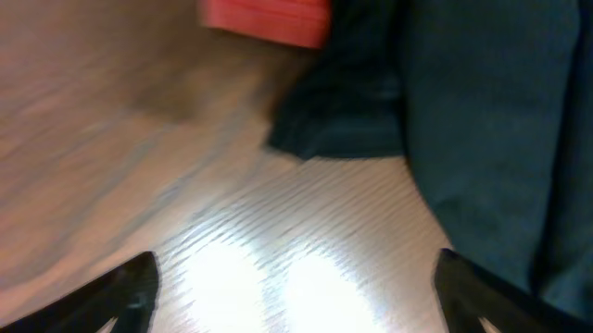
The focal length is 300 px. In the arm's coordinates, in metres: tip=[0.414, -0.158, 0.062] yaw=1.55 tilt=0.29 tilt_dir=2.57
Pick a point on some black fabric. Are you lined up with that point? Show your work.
Black fabric: at (485, 110)
Spot straight below the gripper: (274, 205)
Offset right in the image: about 0.106 m
Offset up in the image: about 0.051 m
Image right, in the arm's axes = (cos(yaw), sin(yaw)) = (cos(1.55), sin(1.55)) = (0.021, 1.000)
Image up, in the arm's axes = (-sin(yaw), cos(yaw)) = (-1.000, 0.021)
Move = offset right * image right + offset up * image up = 0.106 * (0.021, 1.000) + 0.051 * (-1.000, 0.021) = (-0.049, 0.107) m
Target = tip + move = (0.414, -0.158) + (-0.049, 0.107) = (0.365, -0.051) m
Distance to move = sqrt((-0.049)^2 + 0.107^2) = 0.118 m
Lined up (within 0.02 m)? 0.118 >= 0.02, so no
